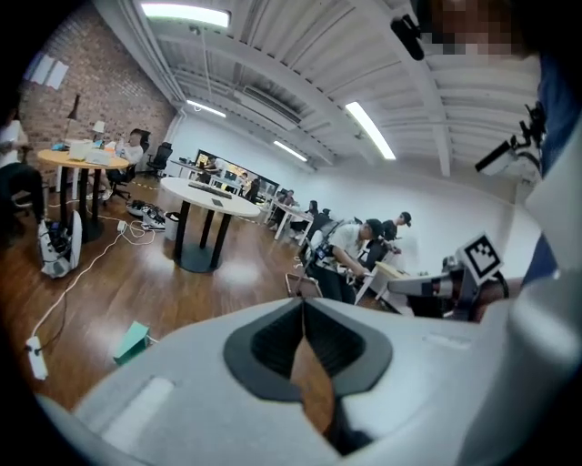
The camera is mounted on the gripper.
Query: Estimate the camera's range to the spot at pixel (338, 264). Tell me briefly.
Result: Looks like 121 centimetres.
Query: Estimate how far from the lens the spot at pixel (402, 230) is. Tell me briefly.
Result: 213 centimetres, roughly.
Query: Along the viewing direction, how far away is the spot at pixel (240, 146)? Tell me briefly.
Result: Somewhere near 447 centimetres.
